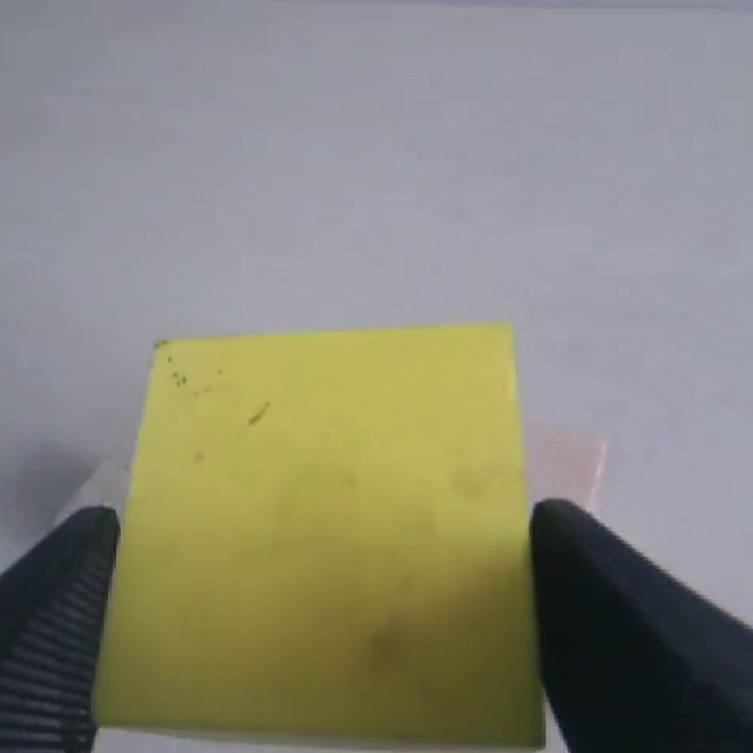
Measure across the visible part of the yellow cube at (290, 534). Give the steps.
Actual size ≈ 5.7 cm
Opposite edges: (123, 534), (527, 534)
Size in pixels = 527 − 123 = 404 px
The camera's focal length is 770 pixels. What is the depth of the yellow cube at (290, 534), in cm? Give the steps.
Depth = focal length × actual size / size in pixels = 770 × 5.7 / 404 = 10.9 cm
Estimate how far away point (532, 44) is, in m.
0.457
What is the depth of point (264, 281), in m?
0.423
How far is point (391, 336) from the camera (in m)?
0.122
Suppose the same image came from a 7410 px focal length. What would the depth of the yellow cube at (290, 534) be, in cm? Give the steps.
Depth = focal length × actual size / size in pixels = 7410 × 5.7 / 404 = 104.5 cm
